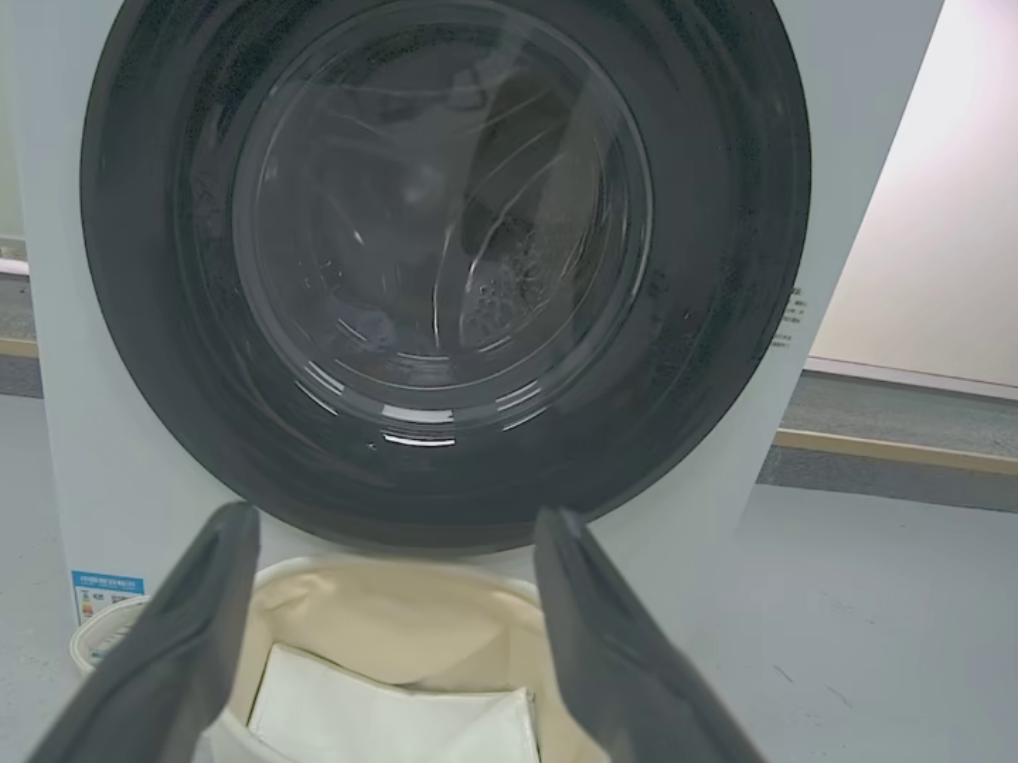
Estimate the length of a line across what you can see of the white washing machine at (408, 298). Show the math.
Actual size ≈ 59.3 cm
Opposite edges: (34, 298), (827, 298)
Size in pixels = 827 − 34 = 793 px
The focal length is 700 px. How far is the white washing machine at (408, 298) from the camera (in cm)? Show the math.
Distance = focal length × actual size ÷ size in pixels = 700 × 59.3 ÷ 793 = 52.3 cm
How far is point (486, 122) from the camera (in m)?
0.477
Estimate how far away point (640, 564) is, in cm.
63.2
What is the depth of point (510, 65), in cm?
45.5
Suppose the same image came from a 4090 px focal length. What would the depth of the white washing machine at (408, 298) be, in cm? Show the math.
Distance = focal length × actual size ÷ size in pixels = 4090 × 59.3 ÷ 793 = 305.8 cm
